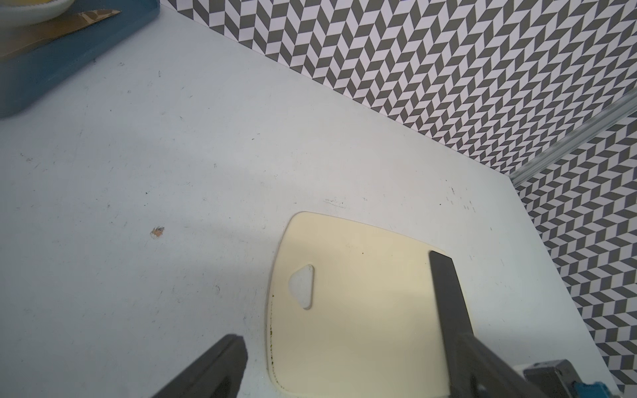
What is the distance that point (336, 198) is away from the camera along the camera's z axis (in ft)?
1.133

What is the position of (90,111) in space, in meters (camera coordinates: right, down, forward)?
(-0.259, -0.096, 0.244)

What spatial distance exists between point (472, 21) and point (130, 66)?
22.96 inches

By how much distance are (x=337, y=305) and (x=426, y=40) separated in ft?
1.649

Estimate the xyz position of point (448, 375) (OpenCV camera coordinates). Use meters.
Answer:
(0.152, 0.201, 0.277)

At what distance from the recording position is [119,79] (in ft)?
0.917

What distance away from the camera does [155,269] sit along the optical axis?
0.653ft

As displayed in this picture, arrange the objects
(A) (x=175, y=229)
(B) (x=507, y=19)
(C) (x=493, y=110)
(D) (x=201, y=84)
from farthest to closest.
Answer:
(C) (x=493, y=110)
(B) (x=507, y=19)
(D) (x=201, y=84)
(A) (x=175, y=229)

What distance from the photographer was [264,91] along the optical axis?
40.3 cm

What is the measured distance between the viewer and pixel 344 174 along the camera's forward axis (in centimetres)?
38.5

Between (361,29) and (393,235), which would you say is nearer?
(393,235)

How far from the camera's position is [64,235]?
18.3 cm

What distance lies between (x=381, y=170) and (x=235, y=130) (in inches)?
10.69

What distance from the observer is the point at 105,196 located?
209 mm

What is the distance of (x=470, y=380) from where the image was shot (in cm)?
7.4

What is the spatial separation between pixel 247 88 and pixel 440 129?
1.669ft

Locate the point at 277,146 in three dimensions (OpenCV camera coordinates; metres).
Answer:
(-0.075, -0.083, 0.345)

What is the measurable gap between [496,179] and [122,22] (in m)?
0.929

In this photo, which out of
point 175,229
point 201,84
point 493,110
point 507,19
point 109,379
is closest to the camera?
point 109,379

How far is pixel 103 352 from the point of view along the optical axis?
0.161 meters

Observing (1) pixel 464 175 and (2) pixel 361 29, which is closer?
(2) pixel 361 29

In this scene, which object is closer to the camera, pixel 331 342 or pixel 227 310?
pixel 227 310

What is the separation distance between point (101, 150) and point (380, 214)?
36.1cm
